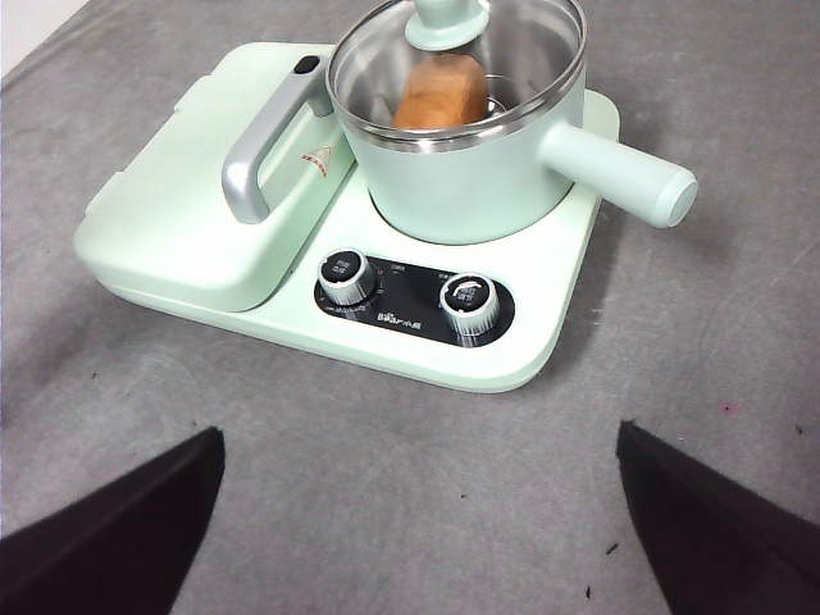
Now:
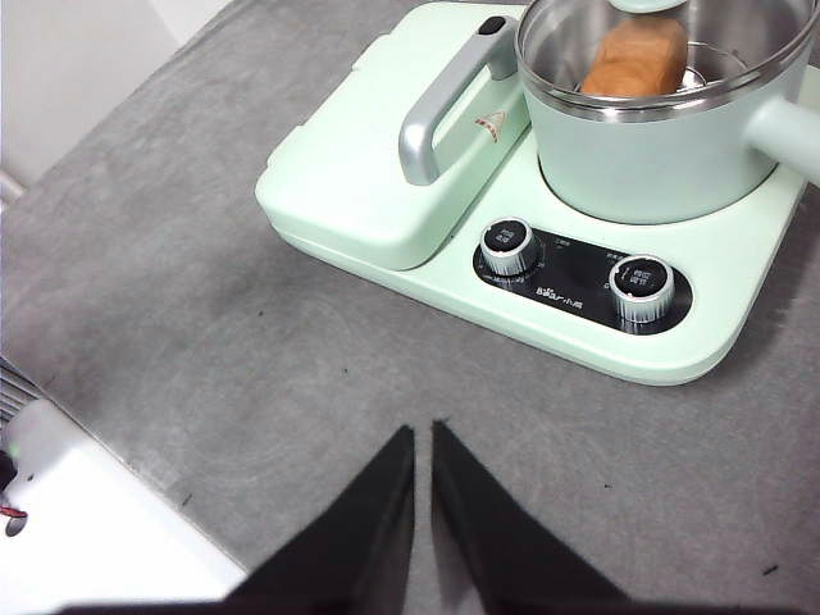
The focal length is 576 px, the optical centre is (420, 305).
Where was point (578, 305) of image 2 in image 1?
[417, 326]
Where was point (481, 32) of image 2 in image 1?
[296, 71]
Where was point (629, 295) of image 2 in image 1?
[460, 311]
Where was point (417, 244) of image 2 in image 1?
[254, 283]
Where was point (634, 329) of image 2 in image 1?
[470, 343]
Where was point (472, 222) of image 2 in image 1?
[310, 255]
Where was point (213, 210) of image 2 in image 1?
[31, 269]
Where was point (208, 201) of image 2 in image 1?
[25, 259]
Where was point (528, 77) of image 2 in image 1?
[343, 115]
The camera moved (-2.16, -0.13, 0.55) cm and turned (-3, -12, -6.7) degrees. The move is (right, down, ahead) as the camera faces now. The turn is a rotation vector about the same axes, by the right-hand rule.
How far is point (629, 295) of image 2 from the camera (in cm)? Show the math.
In image 1: (460, 311)
Lens distortion: small
Corrected for the turn = (460, 311) rotated by (3, 12, 6.7) degrees = (585, 293)
Parallax in x = 585 - 629 = -44 px
Pixels from centre = 585 - 420 = 165 px
Depth = (focal length * move right - pixels from centre * move ahead) / parallax = (576 * (-2.16) - 165 * 0.55) / (-44) = (-1244.16 - 90.75) / (-44) = -1334.91 / (-44) = 30.3 cm
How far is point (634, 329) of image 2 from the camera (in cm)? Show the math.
In image 1: (470, 343)
Lens distortion: small
Corrected for the turn = (470, 343) rotated by (3, 12, 6.7) degrees = (592, 327)
Parallax in x = 592 - 634 = -42 px
Pixels from centre = 592 - 420 = 172 px
Depth = (focal length * move right - pixels from centre * move ahead) / parallax = (576 * (-2.16) - 172 * 0.55) / (-42) = (-1244.16 - 94.6) / (-42) = -1338.76 / (-42) = 31.9 cm
